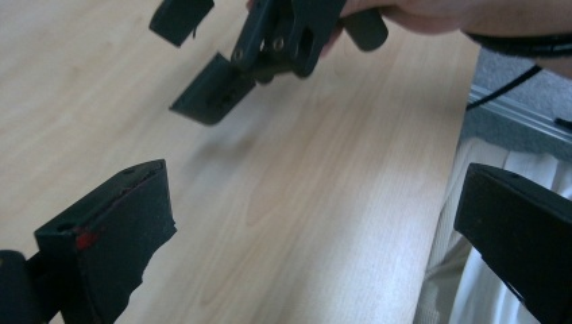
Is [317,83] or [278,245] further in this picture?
[317,83]

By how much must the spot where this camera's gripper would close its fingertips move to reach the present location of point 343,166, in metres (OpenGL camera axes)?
(0.038, 0.004, -0.129)

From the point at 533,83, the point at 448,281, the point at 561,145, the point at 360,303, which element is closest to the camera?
the point at 360,303

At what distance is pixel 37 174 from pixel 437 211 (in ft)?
1.02

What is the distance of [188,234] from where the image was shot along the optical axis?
20.9 centimetres

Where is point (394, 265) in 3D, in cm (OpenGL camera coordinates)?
(7.6, -7.2, -20.6)

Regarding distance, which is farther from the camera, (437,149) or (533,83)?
(533,83)

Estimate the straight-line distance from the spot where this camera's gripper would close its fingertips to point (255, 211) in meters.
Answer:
0.12

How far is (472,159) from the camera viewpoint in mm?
283

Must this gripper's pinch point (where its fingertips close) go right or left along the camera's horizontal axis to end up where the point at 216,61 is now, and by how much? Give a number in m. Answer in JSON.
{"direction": "left", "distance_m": 0.042}

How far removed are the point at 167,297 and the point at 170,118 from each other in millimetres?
146

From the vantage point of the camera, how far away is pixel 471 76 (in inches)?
11.91

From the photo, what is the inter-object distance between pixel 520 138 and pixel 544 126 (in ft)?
0.43

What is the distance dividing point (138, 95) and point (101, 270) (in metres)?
0.24

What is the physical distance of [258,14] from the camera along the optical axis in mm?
126

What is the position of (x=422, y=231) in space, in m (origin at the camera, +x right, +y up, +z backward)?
(0.102, -0.052, -0.219)

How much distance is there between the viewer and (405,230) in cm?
21.8

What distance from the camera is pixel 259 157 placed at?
0.795 ft

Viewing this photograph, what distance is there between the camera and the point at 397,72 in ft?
0.98

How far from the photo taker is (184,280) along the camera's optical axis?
194mm

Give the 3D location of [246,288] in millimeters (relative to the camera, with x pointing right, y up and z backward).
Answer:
(-26, -83, -194)

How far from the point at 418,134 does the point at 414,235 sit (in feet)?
0.31

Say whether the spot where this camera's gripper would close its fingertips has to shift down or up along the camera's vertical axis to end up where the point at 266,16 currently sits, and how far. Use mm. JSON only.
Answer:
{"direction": "up", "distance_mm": 70}

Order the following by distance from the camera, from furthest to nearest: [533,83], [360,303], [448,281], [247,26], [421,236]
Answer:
[533,83] → [448,281] → [421,236] → [360,303] → [247,26]

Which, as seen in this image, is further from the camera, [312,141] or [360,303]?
[312,141]

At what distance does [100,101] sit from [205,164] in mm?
119

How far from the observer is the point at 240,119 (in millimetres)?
260
